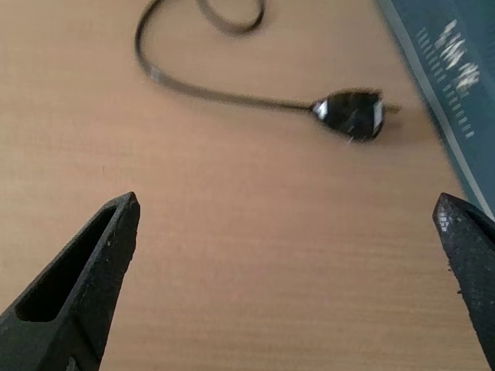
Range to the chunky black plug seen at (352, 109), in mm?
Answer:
258
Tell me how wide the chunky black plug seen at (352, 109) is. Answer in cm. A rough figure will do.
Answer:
4
